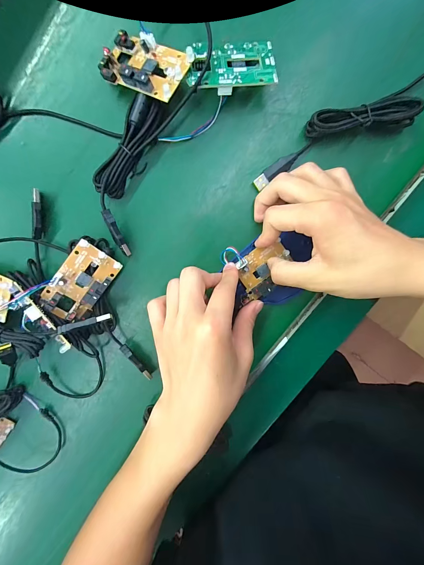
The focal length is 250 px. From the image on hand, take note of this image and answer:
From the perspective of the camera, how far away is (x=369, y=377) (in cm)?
108.5

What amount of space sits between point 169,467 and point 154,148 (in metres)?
0.283

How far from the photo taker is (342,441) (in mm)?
240

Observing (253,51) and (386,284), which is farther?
(253,51)

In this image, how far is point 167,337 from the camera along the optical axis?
8.46 inches

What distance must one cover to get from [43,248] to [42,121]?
0.395 feet

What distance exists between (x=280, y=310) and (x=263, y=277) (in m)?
0.046

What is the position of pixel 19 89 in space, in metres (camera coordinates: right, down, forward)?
(-0.178, -0.179, 0.231)

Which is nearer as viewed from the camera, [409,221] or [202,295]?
[202,295]

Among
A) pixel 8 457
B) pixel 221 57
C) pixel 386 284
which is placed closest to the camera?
pixel 386 284

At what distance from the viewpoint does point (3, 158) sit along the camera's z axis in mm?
242

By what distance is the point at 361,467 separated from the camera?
211mm

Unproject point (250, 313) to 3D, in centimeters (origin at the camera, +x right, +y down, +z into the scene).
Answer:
(3.8, 3.1, 24.7)

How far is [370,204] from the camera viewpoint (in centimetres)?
25.8

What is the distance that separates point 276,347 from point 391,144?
0.789ft

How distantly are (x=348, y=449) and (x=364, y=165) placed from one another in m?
0.275

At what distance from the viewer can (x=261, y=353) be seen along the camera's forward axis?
0.284 m

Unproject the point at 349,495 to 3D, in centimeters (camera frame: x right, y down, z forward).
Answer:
(11.0, 17.0, 20.0)

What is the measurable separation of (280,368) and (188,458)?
0.136 m

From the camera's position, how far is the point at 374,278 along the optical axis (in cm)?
18.7

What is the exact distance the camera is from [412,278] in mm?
181

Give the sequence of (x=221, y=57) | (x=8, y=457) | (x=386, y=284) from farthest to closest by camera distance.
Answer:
(x=8, y=457)
(x=221, y=57)
(x=386, y=284)

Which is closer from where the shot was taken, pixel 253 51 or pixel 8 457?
pixel 253 51
